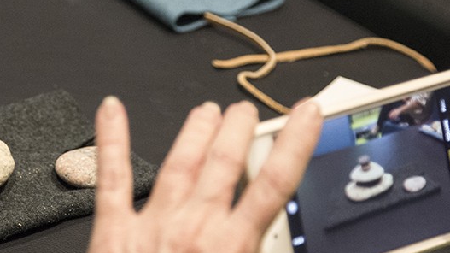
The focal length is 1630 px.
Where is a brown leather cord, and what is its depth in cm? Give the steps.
Position in the image: (295, 56)
Edge pixels: (213, 61), (428, 58)
Size in the image = √((428 − 213)² + (61 − 58)²) = 215 px
Physical size ≈ 16.2 cm
Depth = focal length × physical size / size in the image = 1630 × 16.2 / 215 = 122.8 cm
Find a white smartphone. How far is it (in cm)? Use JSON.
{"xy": [391, 180], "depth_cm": 86.4}
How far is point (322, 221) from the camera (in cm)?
83.7
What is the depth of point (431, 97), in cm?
86.8
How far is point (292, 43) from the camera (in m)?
1.255
